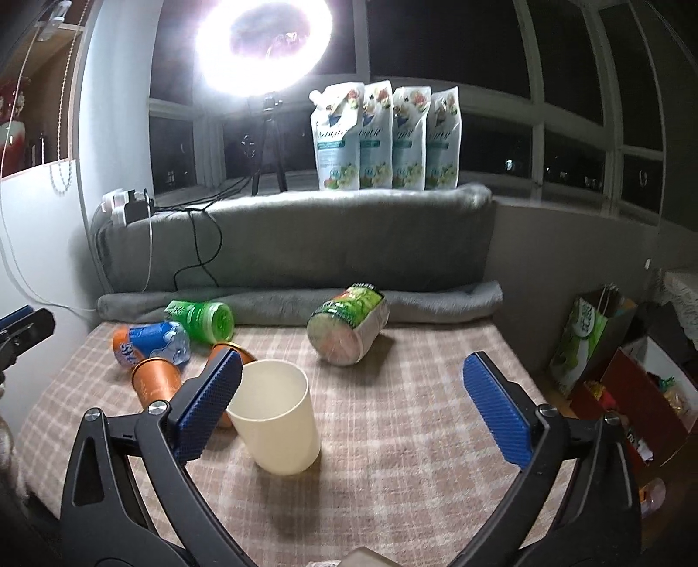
Query: What's the depth of pixel (137, 204) in this frame? Round it.
Result: Around 40 centimeters.
Query: Can you tell how far pixel (486, 194) is from the camera? Round it.
Result: Around 39 centimeters.
Query: Is pixel (402, 256) more than 20 centimeters from where the picture was taken?
Result: Yes.
Query: Give me the range from the camera to pixel (278, 94). Round it.
Result: Around 42 centimeters.
Query: Which is the more distant of pixel (573, 216) and pixel (474, 109)?
Result: Pixel (474, 109).
Query: i need the depth for pixel (301, 262)
Round it.
Result: Around 43 centimeters.
